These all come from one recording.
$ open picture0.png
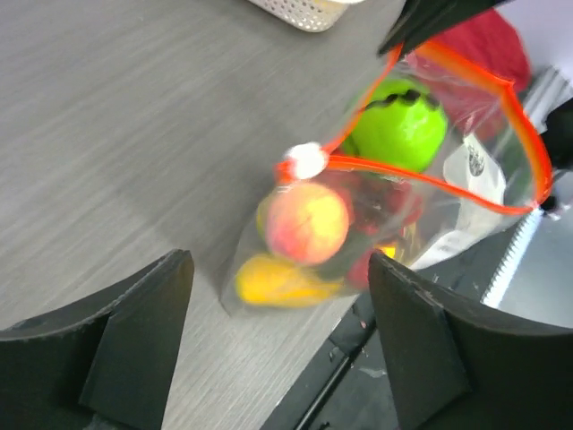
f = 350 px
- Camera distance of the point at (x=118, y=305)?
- approx. 89 mm
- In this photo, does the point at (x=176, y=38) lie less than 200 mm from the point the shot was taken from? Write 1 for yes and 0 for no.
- 0
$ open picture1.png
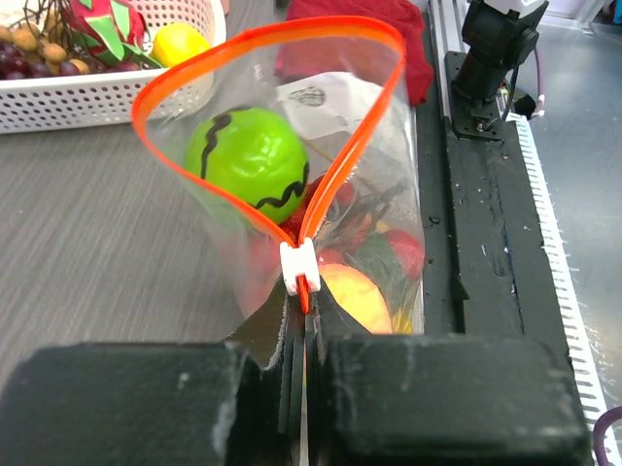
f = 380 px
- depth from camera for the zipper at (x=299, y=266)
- approx. 111 mm
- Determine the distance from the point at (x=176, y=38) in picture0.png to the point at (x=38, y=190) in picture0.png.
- approx. 252 mm
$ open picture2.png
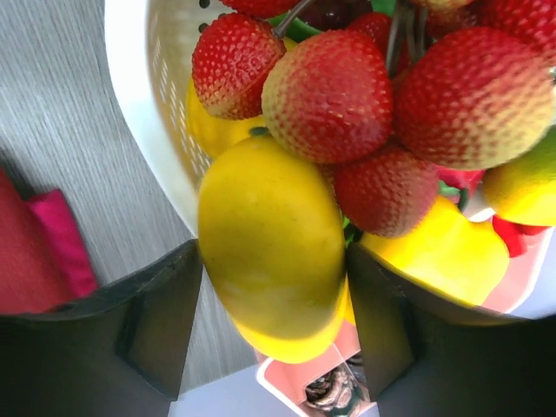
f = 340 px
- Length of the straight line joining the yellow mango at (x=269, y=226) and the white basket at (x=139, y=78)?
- approx. 63 mm
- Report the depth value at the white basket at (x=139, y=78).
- approx. 108 mm
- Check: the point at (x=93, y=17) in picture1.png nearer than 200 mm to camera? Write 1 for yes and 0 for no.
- 0
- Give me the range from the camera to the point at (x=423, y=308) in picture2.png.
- approx. 75 mm
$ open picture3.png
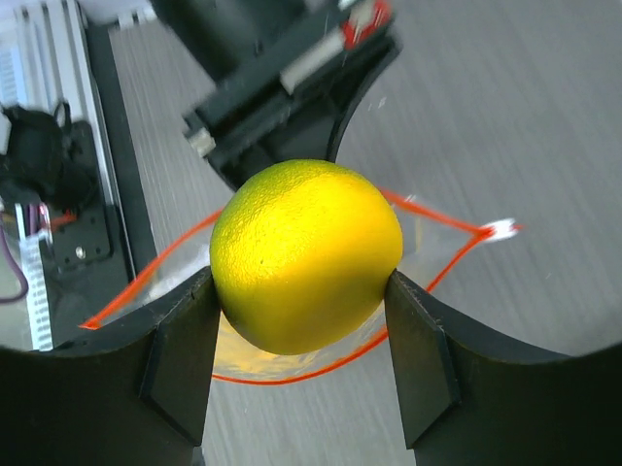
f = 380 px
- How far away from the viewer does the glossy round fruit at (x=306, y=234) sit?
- approx. 118 mm
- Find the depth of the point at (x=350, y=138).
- approx. 491 mm
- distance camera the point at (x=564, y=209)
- approx. 455 mm
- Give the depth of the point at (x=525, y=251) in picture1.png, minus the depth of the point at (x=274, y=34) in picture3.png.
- 279 mm
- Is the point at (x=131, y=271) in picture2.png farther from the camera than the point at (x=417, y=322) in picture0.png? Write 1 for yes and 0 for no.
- 1
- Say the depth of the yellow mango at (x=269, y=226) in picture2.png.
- approx. 111 mm
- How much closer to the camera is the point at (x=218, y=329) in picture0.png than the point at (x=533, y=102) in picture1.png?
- 222 mm
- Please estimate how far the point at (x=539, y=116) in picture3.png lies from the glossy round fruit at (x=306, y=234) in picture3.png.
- approx. 493 mm
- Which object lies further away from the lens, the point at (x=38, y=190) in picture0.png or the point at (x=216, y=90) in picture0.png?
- the point at (x=216, y=90) in picture0.png
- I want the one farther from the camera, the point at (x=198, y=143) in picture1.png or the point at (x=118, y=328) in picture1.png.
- the point at (x=118, y=328) in picture1.png
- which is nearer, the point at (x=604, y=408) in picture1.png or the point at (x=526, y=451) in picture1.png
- the point at (x=526, y=451) in picture1.png
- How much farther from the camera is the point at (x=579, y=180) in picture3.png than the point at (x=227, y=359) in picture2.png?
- 86 mm
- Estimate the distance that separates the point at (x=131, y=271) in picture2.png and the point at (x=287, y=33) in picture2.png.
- approx. 200 mm
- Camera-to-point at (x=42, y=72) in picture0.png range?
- approx. 380 mm
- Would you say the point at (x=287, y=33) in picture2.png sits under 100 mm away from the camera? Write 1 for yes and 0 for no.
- 0
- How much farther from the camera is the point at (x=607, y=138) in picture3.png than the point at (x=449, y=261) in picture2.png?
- 303 mm
